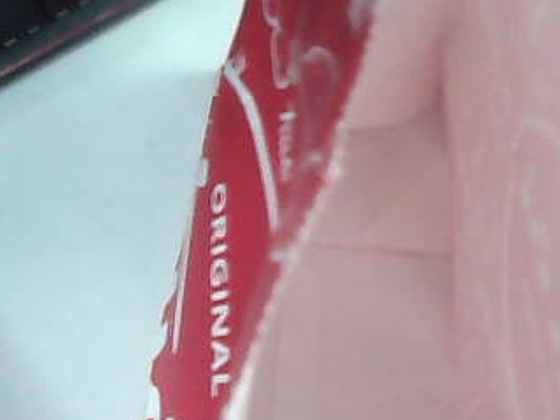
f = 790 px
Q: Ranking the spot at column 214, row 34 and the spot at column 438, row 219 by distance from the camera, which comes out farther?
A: spot at column 214, row 34
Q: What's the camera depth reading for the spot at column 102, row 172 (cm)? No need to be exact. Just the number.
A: 34
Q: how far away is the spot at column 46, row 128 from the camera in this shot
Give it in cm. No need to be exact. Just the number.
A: 34
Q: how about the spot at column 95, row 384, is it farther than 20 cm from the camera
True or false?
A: true
